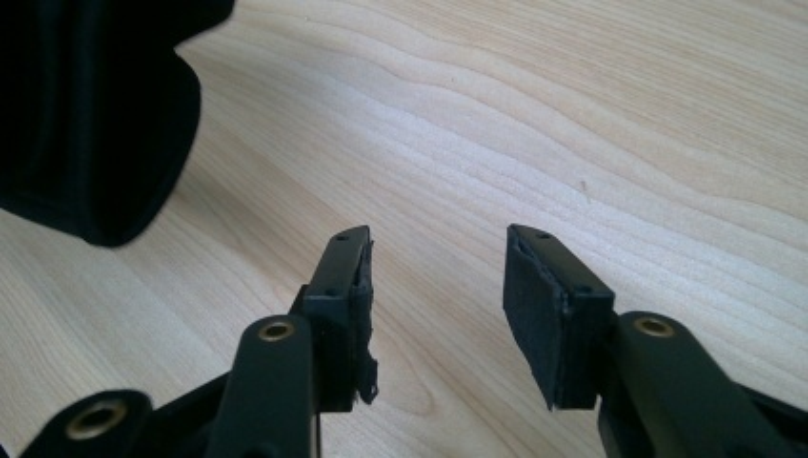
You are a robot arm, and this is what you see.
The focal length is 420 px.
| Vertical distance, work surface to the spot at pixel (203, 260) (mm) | 0 |
